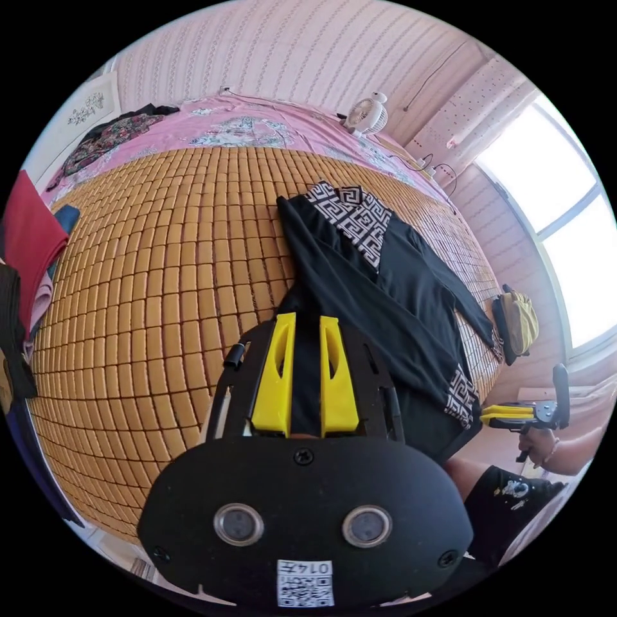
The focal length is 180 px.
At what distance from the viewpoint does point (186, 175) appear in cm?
25.0

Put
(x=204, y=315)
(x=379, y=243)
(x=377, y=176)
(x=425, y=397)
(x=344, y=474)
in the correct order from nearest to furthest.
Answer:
(x=344, y=474)
(x=204, y=315)
(x=425, y=397)
(x=379, y=243)
(x=377, y=176)

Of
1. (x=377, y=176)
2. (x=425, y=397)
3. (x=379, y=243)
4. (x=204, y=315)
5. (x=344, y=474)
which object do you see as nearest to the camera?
(x=344, y=474)

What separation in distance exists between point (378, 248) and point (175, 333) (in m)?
0.37

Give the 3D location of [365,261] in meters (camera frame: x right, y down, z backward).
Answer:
(0.099, -0.096, -0.312)

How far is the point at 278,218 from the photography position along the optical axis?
0.28m

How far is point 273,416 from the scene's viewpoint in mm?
62

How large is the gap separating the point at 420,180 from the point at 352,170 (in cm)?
61.4

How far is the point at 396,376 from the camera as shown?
0.809 feet

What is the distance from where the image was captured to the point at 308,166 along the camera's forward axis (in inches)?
14.86

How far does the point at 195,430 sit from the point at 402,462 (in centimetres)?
20.1

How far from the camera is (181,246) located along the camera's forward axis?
20.7 centimetres

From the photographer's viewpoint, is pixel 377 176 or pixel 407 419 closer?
pixel 407 419

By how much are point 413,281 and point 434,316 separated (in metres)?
0.09

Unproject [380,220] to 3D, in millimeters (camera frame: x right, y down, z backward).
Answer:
(165, -222, -375)

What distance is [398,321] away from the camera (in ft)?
0.94

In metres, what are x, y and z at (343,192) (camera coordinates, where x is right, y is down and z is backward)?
(0.073, -0.276, -0.350)

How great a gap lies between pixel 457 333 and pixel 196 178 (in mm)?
656

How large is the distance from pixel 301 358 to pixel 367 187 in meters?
0.51

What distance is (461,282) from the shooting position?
44.3 centimetres

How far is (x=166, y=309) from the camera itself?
0.578 ft

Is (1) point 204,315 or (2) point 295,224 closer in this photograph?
(1) point 204,315
